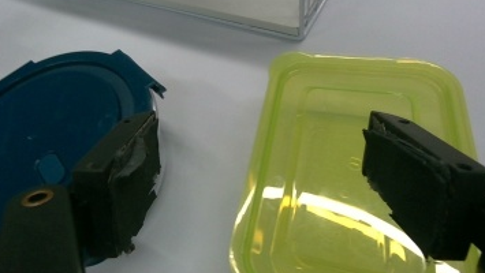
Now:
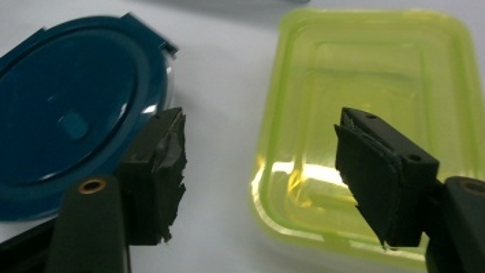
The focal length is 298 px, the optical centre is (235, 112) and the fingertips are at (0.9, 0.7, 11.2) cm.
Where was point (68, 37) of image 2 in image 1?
[56, 72]
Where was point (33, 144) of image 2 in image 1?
[3, 188]
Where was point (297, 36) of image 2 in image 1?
[288, 78]
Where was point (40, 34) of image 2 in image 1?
[28, 67]
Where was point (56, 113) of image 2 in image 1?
[33, 154]
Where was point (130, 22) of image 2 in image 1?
[119, 59]
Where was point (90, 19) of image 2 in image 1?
[80, 54]
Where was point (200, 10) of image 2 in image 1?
[193, 45]
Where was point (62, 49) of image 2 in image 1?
[47, 85]
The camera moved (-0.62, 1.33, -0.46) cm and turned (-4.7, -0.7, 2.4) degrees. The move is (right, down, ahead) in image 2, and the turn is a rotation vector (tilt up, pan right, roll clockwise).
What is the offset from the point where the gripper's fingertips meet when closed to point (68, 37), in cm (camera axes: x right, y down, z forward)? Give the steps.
Same point in image 1: (56, 72)
Lens distortion: small
Without the rotation = (56, 72) rotated by (4.7, 0.7, -2.4) degrees = (57, 55)
Shift in y = 55 - 37 = 18 px
Pixels from centre = 55 - 112 = -57 px
Depth = (focal length * move down - pixels from centre * move ahead) / shift = (298 * 1.33 - (-57) * (-0.46)) / 18 = (396.34 - 26.22) / 18 = 370.12 / 18 = 20.6 cm
Right of the camera = (x - centre x) * depth / focal length = (68 - 235) * 20.6 / 298 = -11.5 cm
Down from the camera = (y - centre y) * depth / focal length = (37 - 112) * 20.6 / 298 = -5.2 cm
Offset = (right, down, depth) - fingertips = (-11.5, -5.2, 20.6) - (0.9, 0.7, 11.2) = (-12.4, -5.9, 9.4) cm
Is that point where the fingertips would close? no
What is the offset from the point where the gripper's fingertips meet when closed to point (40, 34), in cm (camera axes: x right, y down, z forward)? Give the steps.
Same point in image 1: (28, 67)
Lens distortion: small
Without the rotation = (28, 67) rotated by (4.7, 0.7, -2.4) degrees = (28, 51)
Shift in y = 51 - 34 = 17 px
Pixels from centre = 51 - 112 = -61 px
Depth = (focal length * move down - pixels from centre * move ahead) / shift = (298 * 1.33 - (-61) * (-0.46)) / 17 = (396.34 - 28.06) / 17 = 368.28 / 17 = 21.7 cm
Right of the camera ≈ -14.4 cm
Down from the camera ≈ -5.7 cm
Offset = (right, down, depth) - fingertips = (-14.4, -5.7, 21.7) - (0.9, 0.7, 11.2) = (-15.3, -6.4, 10.5) cm
Is that point where the fingertips would close? no
